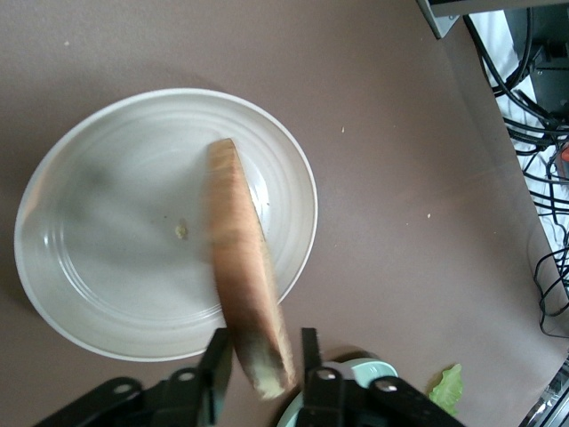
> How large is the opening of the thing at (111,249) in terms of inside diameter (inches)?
~7.7 inches
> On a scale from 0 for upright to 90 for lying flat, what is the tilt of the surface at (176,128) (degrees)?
~78 degrees
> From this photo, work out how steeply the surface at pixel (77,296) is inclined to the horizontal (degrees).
~30 degrees
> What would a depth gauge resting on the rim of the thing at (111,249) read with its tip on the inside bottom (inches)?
~0.6 inches
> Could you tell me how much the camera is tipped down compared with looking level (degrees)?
~53 degrees
